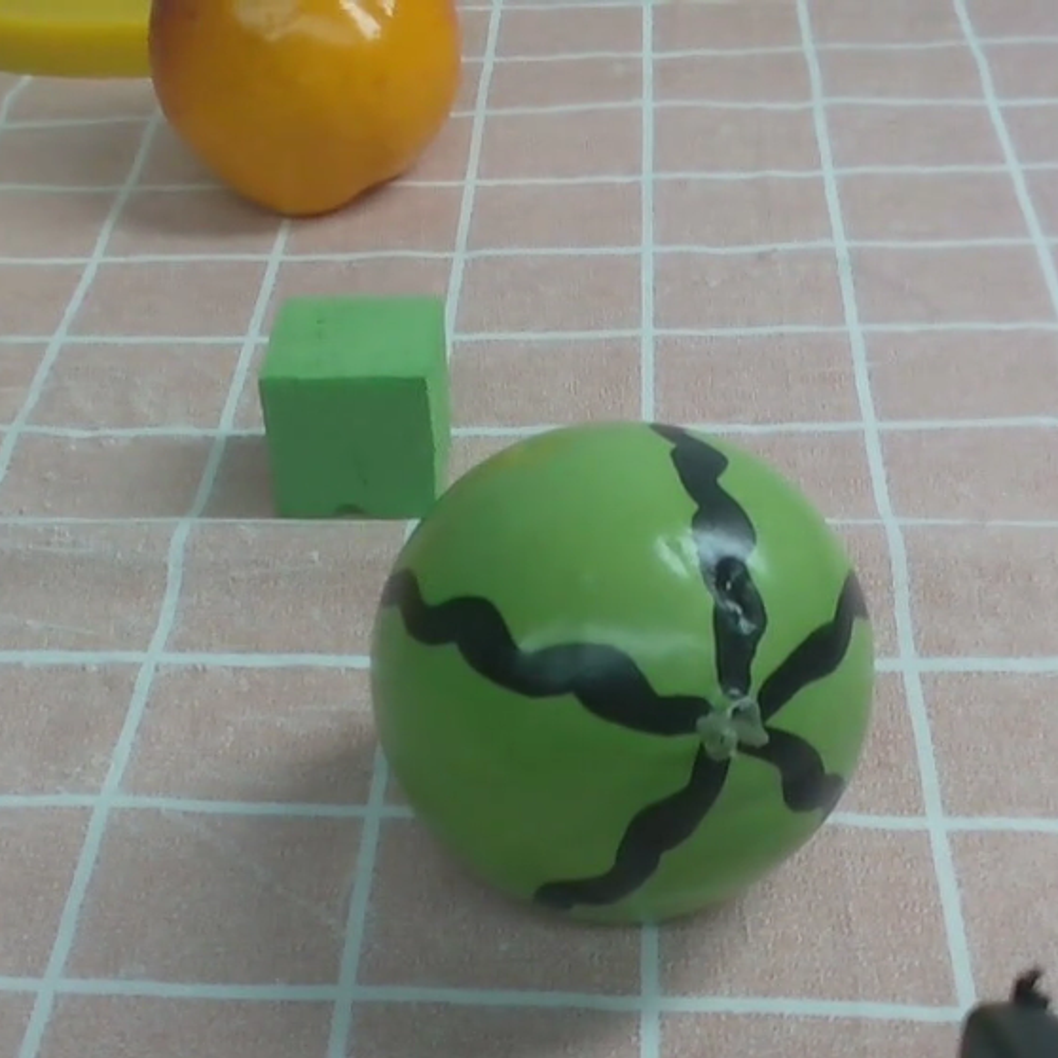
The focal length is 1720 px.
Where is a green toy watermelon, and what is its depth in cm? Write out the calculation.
Location: (622, 638)
Opposite edges: (372, 672), (871, 672)
Size in pixels = 871 - 372 = 499 px
Physical size: about 7.1 cm
Depth = focal length * physical size / size in pixels = 1720 * 7.1 / 499 = 24.5 cm
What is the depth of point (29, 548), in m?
0.36
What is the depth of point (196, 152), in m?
0.45
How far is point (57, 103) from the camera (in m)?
0.52
